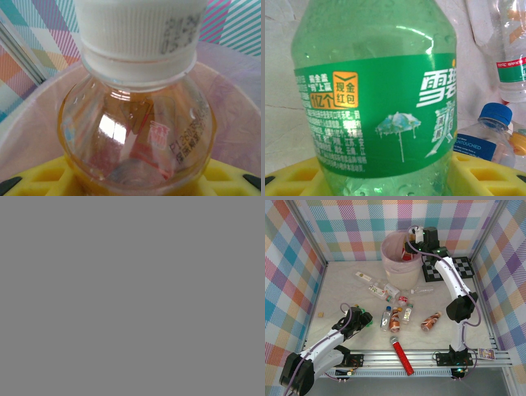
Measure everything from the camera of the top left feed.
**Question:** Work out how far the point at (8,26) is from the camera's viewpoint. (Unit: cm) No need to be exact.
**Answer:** 54 cm

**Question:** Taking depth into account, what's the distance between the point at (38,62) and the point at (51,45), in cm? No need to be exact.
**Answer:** 19 cm

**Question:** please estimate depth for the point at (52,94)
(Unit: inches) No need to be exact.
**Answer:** 8 in

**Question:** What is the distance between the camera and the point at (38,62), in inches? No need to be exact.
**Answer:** 26 in

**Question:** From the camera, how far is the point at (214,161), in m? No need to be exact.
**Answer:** 0.07 m

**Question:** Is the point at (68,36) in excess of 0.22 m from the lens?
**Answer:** Yes

